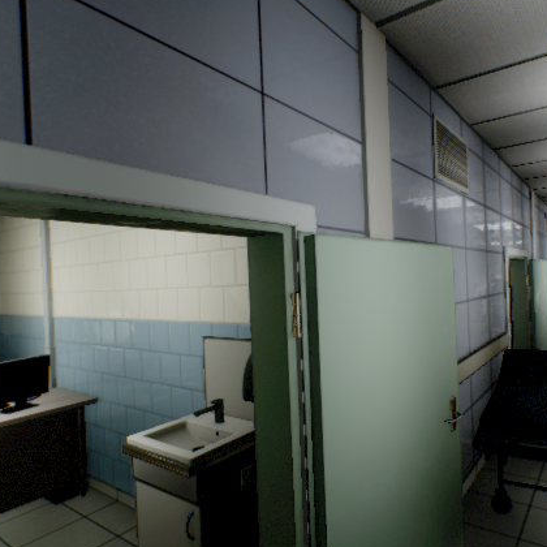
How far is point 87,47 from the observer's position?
1.14 m

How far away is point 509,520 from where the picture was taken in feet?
9.63

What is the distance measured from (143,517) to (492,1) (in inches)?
136

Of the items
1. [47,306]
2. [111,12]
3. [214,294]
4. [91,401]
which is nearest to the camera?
[111,12]

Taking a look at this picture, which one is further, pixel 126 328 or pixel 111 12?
pixel 126 328

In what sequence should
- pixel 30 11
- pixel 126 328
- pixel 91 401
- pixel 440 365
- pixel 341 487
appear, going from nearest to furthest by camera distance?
pixel 30 11
pixel 341 487
pixel 440 365
pixel 126 328
pixel 91 401

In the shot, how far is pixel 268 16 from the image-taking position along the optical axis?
1695 mm

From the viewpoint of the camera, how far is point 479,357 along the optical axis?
12.4 feet

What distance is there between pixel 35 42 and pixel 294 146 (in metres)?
0.98

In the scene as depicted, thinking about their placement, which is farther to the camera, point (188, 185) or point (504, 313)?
point (504, 313)

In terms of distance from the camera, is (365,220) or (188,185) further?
(365,220)

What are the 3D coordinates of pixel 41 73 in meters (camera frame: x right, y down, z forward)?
(-0.54, -0.47, 1.05)

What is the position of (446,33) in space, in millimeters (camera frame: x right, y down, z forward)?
(1025, -1413, 2397)

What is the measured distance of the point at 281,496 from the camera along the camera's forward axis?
1709mm

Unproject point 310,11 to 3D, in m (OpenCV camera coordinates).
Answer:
(0.18, -1.19, 1.92)

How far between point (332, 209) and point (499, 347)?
3.50 meters

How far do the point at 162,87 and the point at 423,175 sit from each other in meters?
2.19

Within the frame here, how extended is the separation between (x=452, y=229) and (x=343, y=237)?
2.03m

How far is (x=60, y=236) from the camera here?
4.43m

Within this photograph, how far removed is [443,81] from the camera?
299cm

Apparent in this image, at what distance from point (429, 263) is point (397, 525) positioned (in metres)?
1.43

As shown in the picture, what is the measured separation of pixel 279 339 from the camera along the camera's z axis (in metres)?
1.71

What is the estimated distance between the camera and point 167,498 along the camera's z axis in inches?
92.8
